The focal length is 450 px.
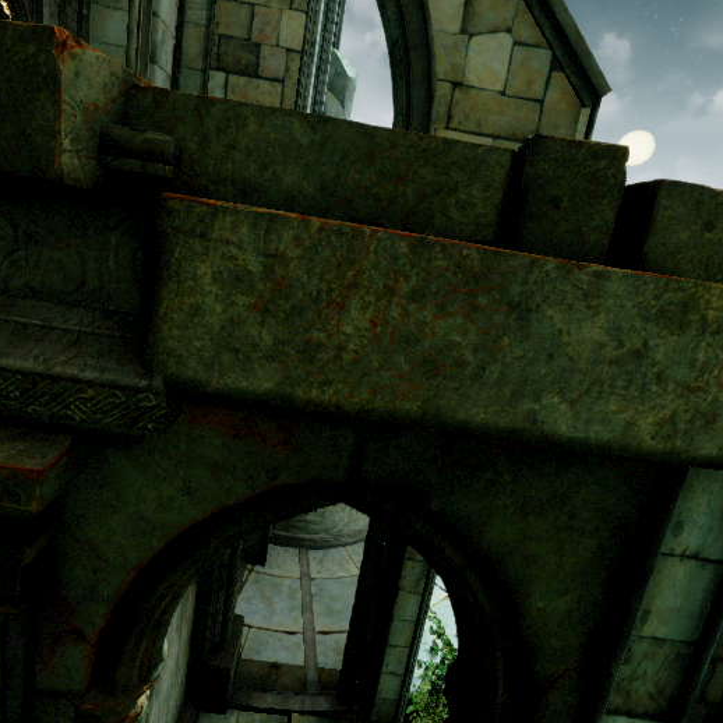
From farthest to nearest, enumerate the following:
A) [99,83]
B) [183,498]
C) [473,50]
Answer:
[473,50] → [183,498] → [99,83]

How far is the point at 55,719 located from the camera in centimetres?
241

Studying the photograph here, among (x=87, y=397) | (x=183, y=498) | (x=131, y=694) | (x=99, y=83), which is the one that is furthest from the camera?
(x=131, y=694)

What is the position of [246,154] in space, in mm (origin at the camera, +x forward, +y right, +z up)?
(1649, -445, 800)

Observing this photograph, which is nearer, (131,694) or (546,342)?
(546,342)

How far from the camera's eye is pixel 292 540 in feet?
38.5

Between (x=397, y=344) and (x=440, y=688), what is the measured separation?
8940 mm

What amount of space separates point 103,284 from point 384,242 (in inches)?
46.7

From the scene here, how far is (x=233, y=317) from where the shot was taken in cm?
172

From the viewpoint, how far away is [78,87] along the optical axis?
1.40m

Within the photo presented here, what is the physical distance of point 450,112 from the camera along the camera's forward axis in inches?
208

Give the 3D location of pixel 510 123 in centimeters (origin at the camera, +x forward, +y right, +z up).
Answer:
(536, 181, 293)

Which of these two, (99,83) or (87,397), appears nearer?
(99,83)

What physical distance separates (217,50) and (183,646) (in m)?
10.6

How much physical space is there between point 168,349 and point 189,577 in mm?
1312

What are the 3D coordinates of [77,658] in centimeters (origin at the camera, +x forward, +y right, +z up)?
(232, -145, -150)

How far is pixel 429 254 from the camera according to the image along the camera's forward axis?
1690 millimetres

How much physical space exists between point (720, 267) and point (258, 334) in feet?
6.04

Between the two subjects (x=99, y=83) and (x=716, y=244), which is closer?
(x=99, y=83)

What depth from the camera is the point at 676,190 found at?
5.61 feet

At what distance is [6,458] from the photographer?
5.49ft

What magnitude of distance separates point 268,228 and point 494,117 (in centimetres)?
487

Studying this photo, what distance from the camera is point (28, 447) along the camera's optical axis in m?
1.77
